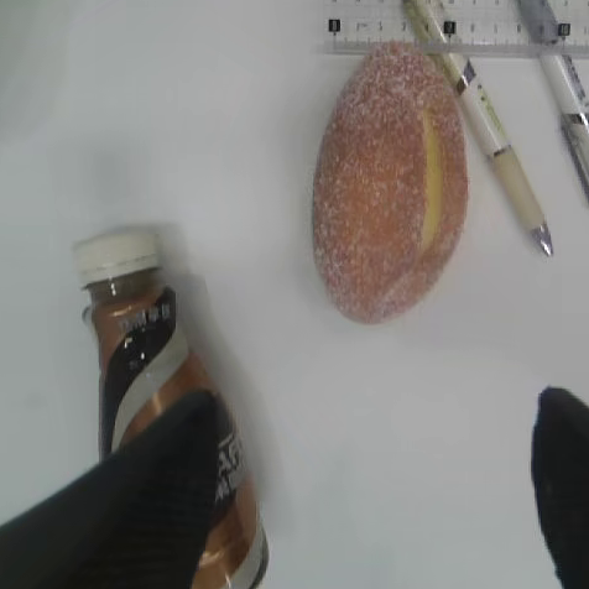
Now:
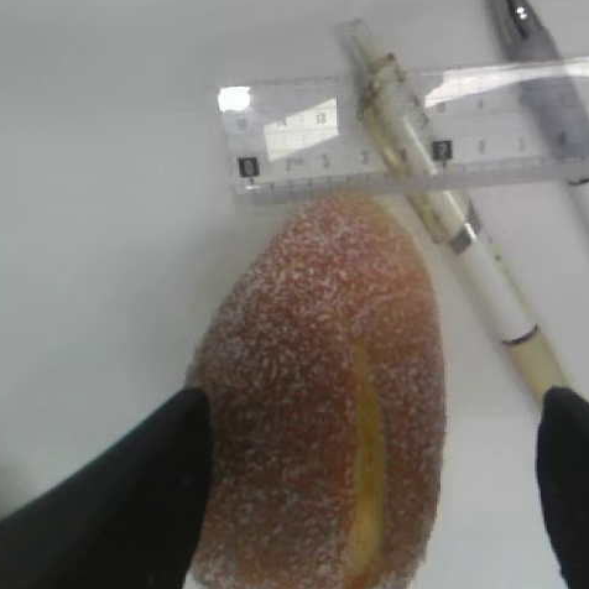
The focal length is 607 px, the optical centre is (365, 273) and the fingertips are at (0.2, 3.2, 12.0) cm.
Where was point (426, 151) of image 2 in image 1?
[440, 27]
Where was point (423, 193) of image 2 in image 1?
[438, 53]
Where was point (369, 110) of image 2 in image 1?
out of view
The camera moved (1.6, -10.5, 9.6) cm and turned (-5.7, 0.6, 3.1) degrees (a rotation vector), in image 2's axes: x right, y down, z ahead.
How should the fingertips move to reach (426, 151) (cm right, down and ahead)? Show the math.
In image 1: (440, 27)
Lens distortion: small
Corrected for the turn = (440, 27) rotated by (5.7, -0.6, -3.1) degrees = (421, -50)
Parallax in y = -50 − 151 = -201 px
Pixels from centre = -50 − 273 = -323 px
Depth = (focal length × move down − pixels from centre × move ahead) / parallax = (607 × (-10.5) − (-323) × 9.6) / (-201) = (-6373.5 − (-3100.8)) / (-201) = -3272.7 / (-201) = 16.3 cm
Right of the camera = (x − centre x) × depth / focal length = (426 − 365) × 16.3 / 607 = 1.6 cm
Down from the camera = (y − centre y) × depth / focal length = (151 − 273) × 16.3 / 607 = -3.3 cm
Offset = (right, down, depth) − fingertips = (1.6, -3.3, 16.3) − (0.2, 3.2, 12.0) = (1.4, -6.5, 4.3) cm
Between the fingers? no
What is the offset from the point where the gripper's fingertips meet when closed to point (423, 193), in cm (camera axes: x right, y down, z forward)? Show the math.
In image 1: (438, 53)
Lens distortion: small
Corrected for the turn = (438, 53) rotated by (5.7, -0.6, -3.1) degrees = (420, -21)
Parallax in y = -21 − 193 = -214 px
Pixels from centre = -21 − 273 = -294 px
Depth = (focal length × move down − pixels from centre × move ahead) / parallax = (607 × (-10.5) − (-294) × 9.6) / (-214) = (-6373.5 − (-2822.4)) / (-214) = -3551.1 / (-214) = 16.6 cm
Right of the camera = (x − centre x) × depth / focal length = (423 − 365) × 16.6 / 607 = 1.6 cm
Down from the camera = (y − centre y) × depth / focal length = (193 − 273) × 16.6 / 607 = -2.2 cm
Offset = (right, down, depth) − fingertips = (1.6, -2.2, 16.6) − (0.2, 3.2, 12.0) = (1.4, -5.4, 4.6) cm
Between the fingers? no
